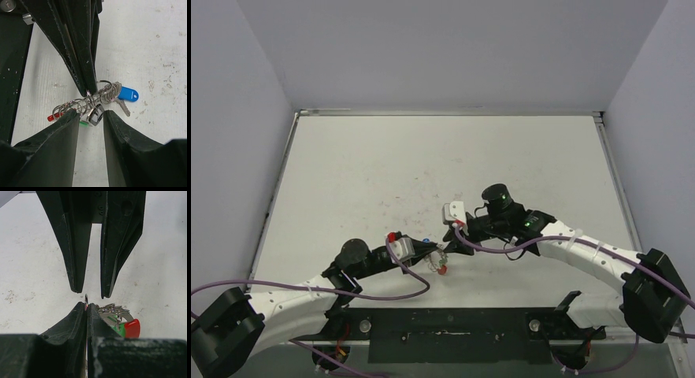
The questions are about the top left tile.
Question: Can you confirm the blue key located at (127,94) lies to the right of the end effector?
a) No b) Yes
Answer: b

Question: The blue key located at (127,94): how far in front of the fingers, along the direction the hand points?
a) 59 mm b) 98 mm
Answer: b

